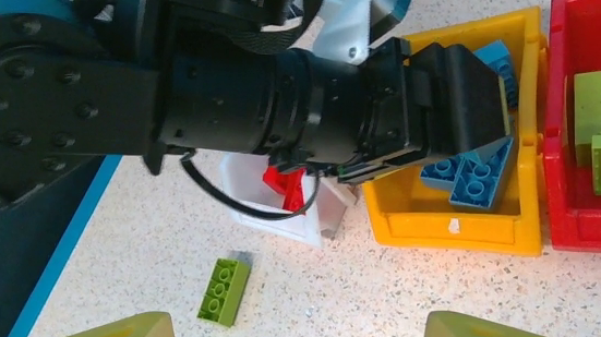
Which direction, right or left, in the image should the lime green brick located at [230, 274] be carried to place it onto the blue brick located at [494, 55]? right
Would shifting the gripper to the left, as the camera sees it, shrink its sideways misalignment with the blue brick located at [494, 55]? no
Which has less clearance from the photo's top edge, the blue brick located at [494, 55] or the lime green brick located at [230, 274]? the blue brick
